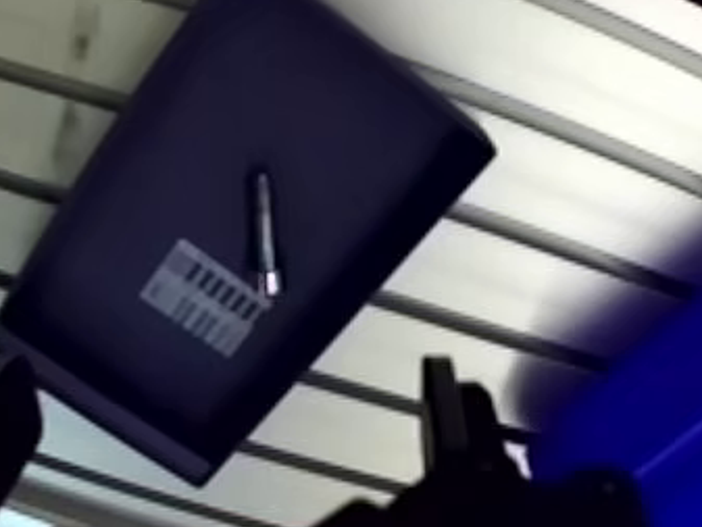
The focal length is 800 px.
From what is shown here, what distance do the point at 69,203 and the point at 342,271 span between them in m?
0.121

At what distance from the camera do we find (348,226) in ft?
1.115

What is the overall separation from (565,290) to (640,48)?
11.5 cm

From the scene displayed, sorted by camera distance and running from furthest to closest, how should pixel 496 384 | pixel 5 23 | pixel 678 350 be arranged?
pixel 496 384 → pixel 678 350 → pixel 5 23

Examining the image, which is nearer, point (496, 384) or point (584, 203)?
point (584, 203)

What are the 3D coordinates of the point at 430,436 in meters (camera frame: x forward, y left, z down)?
(0.144, -0.014, 0.032)

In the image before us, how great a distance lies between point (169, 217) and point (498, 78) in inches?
5.95

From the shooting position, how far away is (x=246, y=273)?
34.8 cm

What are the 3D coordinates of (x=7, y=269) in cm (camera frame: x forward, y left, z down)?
(35.5, 16.3, 0.2)

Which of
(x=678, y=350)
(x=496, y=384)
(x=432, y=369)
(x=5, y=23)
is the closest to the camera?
(x=432, y=369)

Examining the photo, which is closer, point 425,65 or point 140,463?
point 425,65

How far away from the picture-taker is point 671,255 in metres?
0.351

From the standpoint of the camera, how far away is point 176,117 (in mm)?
322

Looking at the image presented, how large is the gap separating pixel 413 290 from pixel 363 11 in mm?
125

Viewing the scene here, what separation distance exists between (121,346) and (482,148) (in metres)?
0.187

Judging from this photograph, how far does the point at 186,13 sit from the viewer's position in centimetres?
31.1

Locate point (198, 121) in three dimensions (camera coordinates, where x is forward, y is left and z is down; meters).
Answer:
(0.322, 0.063, -0.058)

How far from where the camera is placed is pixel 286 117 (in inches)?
12.69

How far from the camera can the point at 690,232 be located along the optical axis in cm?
34.6

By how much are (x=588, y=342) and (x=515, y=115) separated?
11.5 cm

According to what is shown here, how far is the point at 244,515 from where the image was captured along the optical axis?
409 mm

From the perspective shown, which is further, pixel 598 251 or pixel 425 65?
pixel 598 251

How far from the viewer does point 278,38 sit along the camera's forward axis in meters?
0.310
